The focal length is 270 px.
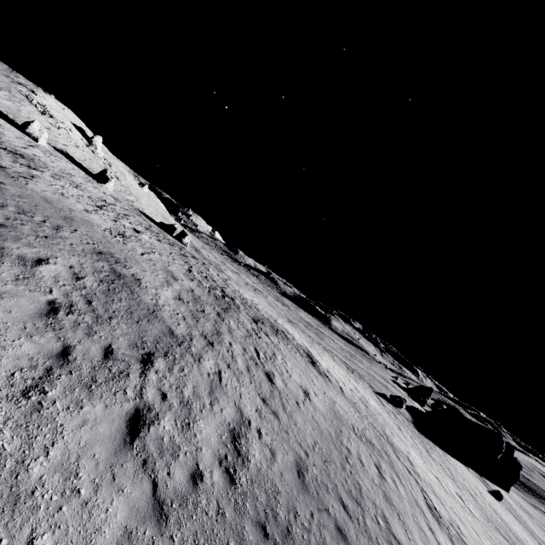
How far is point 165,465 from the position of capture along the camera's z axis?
6242 mm

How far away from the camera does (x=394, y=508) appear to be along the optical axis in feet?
37.5

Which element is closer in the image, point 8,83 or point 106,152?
point 8,83

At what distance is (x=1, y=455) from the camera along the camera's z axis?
4.45 meters

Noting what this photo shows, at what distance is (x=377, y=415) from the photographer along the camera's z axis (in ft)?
78.8

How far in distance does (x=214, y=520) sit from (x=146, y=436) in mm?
2359

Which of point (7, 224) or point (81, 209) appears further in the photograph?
point (81, 209)

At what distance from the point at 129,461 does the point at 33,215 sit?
11161 mm

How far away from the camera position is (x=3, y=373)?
546 centimetres

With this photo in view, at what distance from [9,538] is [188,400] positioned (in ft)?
15.3

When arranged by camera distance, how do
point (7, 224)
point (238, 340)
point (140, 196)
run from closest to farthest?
point (7, 224), point (238, 340), point (140, 196)

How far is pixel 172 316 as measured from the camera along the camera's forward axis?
1218cm

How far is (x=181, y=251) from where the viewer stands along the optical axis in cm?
2994

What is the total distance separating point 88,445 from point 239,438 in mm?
4399

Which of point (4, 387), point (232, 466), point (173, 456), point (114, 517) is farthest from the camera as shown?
point (232, 466)

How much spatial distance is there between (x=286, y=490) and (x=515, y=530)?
37.3 metres

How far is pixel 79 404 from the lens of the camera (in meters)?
6.00

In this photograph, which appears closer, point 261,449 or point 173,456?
point 173,456

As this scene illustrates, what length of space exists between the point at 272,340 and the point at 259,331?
4.33ft

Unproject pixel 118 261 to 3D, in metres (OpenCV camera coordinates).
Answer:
(-7.56, -0.52, 13.40)

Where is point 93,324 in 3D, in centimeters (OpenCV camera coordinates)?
(-552, 159, 839)

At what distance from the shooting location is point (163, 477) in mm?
6000

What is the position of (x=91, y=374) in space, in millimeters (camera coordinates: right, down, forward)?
(-4532, 2548, 6824)
